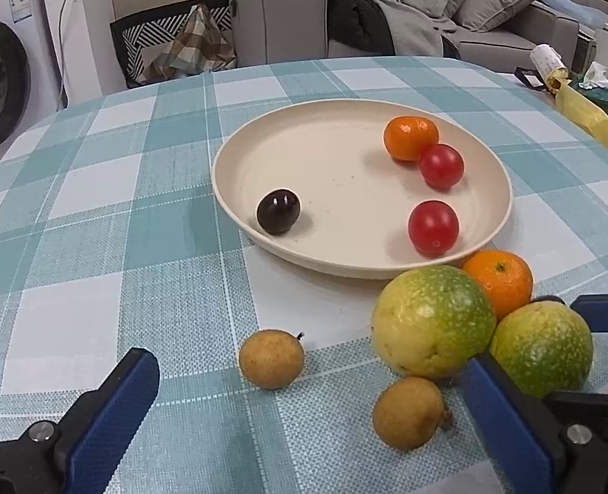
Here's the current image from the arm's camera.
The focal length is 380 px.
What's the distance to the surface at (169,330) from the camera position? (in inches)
8.0 inches

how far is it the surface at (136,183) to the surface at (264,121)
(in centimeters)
13.1 centimeters

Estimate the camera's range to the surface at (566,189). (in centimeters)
30.2 centimeters

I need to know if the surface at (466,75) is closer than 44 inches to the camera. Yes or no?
yes

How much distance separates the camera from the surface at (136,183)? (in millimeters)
316 millimeters

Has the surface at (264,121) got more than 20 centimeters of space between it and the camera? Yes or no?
yes

